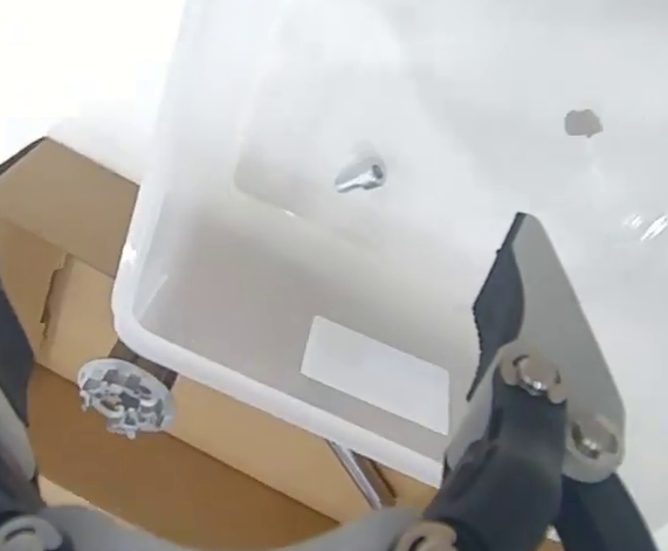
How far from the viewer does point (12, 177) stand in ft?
0.743

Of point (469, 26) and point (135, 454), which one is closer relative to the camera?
point (469, 26)

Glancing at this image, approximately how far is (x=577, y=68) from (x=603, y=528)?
170mm

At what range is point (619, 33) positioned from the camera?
0.201m

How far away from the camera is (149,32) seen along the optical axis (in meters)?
0.217

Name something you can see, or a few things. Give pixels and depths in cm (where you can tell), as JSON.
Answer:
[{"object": "toothed silver gear plate", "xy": [123, 395]}, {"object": "small flat grey disc", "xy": [583, 123], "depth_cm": 22.5}, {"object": "small silver bolt", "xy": [357, 176], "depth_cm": 25.2}]

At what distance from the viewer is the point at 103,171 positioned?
0.857 ft

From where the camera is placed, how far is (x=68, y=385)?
0.404 m

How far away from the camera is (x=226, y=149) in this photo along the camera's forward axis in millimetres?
252

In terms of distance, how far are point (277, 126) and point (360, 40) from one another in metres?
0.053

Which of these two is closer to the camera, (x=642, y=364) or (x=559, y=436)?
(x=559, y=436)

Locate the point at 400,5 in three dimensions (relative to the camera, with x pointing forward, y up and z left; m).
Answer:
(0.201, 0.097, -0.025)

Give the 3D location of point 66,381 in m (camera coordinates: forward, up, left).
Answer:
(0.404, -0.084, 0.200)

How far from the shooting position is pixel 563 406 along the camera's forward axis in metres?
0.093

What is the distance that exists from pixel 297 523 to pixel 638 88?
0.364 metres

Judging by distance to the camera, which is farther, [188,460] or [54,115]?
[188,460]

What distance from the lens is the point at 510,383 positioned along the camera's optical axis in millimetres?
94
